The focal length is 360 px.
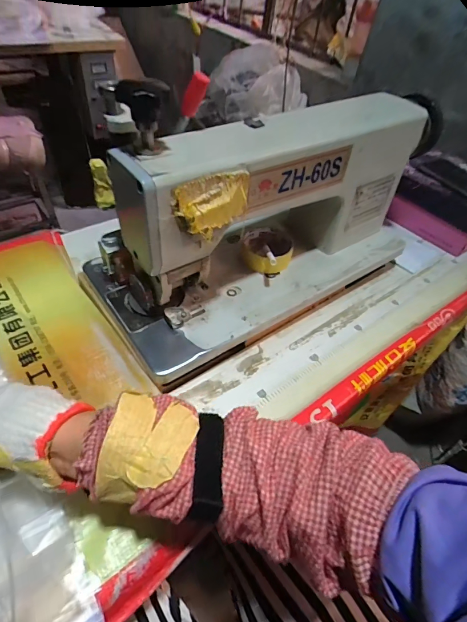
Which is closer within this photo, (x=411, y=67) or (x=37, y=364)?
(x=37, y=364)

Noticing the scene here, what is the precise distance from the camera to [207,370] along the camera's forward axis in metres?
0.493

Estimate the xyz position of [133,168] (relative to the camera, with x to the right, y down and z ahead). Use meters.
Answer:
(-0.092, -0.132, 0.335)

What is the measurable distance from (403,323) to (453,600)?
18.33 inches

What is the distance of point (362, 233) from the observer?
2.047 feet

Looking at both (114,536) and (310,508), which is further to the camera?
(114,536)

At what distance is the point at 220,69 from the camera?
1378 millimetres

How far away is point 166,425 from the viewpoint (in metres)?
0.268

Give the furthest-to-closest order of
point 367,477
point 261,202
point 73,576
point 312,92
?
point 312,92 → point 261,202 → point 73,576 → point 367,477

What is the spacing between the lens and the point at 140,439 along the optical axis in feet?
0.840

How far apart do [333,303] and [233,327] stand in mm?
206

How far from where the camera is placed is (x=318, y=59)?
1480 millimetres

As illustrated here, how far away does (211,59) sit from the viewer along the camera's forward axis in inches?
71.02

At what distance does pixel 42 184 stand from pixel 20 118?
9.67 inches

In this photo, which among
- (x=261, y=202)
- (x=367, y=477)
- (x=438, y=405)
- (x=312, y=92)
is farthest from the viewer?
(x=312, y=92)

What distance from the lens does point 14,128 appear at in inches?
54.53

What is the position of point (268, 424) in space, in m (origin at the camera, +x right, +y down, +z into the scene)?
(0.027, 0.088, 0.280)

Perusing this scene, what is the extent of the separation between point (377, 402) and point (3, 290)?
832mm

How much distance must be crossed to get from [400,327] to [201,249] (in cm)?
36.3

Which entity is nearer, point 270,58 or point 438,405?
point 438,405

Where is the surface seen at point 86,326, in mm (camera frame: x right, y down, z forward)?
(-195, 20, 481)

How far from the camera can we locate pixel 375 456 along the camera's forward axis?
0.813 feet

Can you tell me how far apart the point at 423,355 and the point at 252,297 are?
479 mm
